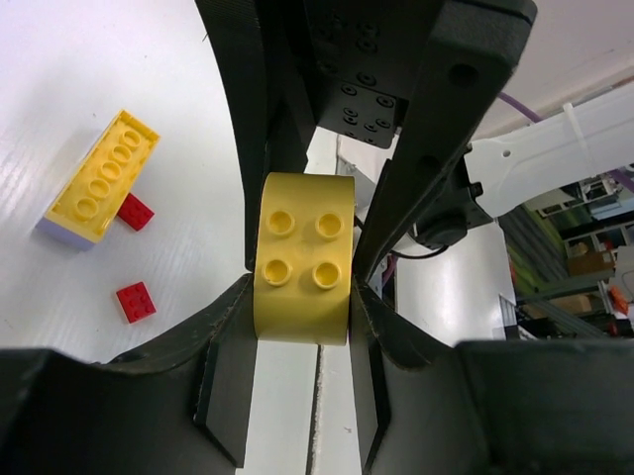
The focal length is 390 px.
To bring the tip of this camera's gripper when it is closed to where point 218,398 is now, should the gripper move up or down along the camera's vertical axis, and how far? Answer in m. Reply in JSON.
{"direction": "down", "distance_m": 0.017}

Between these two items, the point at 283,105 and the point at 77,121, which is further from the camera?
the point at 77,121

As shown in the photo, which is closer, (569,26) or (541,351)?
(541,351)

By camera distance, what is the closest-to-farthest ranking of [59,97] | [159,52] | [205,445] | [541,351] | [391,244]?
[541,351], [205,445], [391,244], [59,97], [159,52]

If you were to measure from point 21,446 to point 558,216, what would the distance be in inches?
237.53

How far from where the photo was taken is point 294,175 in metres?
0.138

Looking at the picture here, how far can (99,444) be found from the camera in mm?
47

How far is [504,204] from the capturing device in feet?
1.169

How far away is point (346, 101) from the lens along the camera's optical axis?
0.160m

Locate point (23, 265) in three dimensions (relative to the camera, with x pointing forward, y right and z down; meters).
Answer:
(0.226, -0.175, 0.016)

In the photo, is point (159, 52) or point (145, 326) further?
point (159, 52)

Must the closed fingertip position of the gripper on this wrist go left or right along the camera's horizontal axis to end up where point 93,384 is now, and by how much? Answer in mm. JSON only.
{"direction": "left", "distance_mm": 19}

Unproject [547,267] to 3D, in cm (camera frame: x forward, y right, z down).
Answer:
(445.4, 261.8, 34.5)

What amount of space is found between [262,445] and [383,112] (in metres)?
0.270

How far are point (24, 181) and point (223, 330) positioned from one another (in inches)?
8.93

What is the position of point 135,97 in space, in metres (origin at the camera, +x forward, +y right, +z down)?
(0.319, -0.154, -0.117)

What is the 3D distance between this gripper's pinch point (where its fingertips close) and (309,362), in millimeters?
241

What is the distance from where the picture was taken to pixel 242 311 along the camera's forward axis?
112 millimetres

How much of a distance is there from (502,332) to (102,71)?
766mm

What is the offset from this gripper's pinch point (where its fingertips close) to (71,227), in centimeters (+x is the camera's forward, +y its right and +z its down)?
(7.9, -14.1, -2.5)

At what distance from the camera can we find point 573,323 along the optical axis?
2527mm

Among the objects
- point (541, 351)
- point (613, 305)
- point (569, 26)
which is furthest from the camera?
point (613, 305)

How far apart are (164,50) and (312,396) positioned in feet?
1.144

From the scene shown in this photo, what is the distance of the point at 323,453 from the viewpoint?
13.45 inches

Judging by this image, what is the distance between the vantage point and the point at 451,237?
39.1 centimetres

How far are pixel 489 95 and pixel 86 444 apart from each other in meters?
0.106

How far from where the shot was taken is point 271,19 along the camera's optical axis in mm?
113
